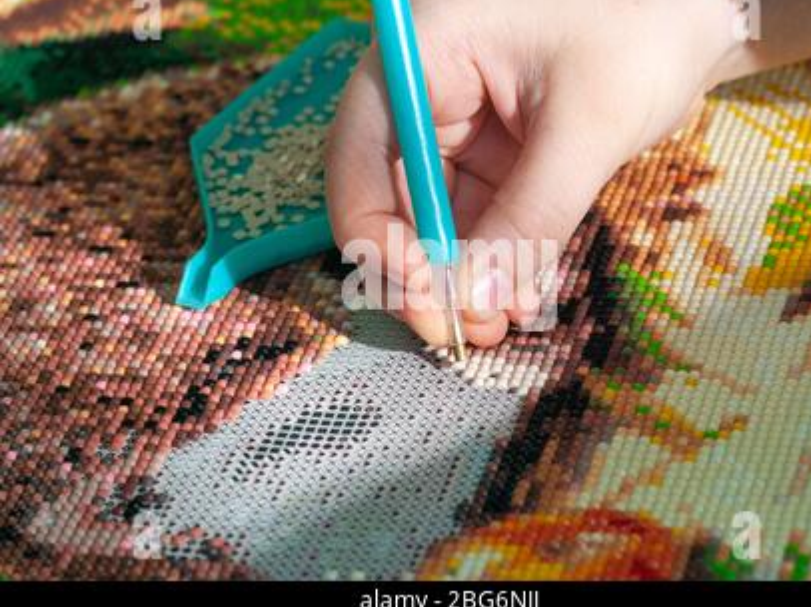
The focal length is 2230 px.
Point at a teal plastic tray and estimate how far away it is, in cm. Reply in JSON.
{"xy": [288, 110], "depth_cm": 57.2}
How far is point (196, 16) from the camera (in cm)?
62.0
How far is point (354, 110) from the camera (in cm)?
50.4
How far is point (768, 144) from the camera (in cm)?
54.0
